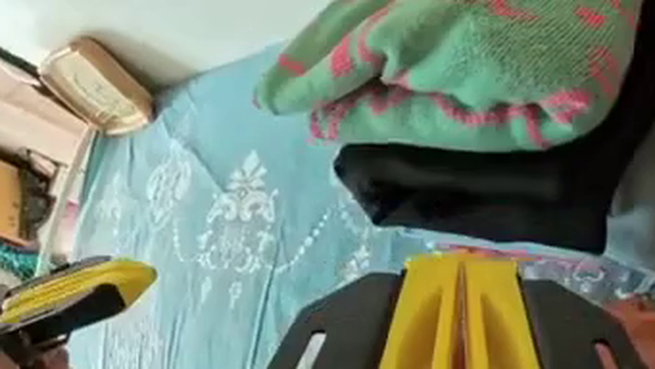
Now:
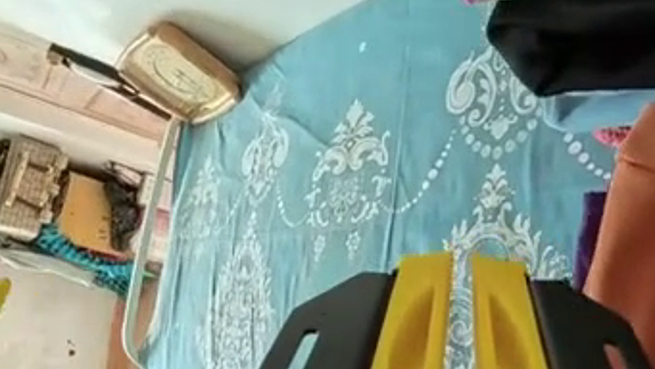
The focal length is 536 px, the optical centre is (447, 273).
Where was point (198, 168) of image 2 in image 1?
[107, 181]
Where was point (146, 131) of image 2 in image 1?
[64, 125]
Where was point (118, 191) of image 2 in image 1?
[31, 179]
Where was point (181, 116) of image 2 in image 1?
[96, 125]
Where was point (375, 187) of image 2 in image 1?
[259, 242]
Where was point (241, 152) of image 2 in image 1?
[147, 175]
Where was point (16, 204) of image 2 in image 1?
out of view
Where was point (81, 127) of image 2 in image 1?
[1, 113]
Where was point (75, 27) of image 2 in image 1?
[2, 27]
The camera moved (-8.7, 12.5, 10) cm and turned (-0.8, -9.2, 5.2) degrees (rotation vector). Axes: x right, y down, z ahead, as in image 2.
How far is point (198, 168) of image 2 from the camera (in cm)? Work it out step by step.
Match in image 1: (107, 181)
Lens distortion: too large to triangulate
Depth by eye: about 194.2 cm
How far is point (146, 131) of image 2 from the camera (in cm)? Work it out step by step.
Match in image 1: (64, 125)
Lens distortion: too large to triangulate
Depth by eye: about 296.7 cm
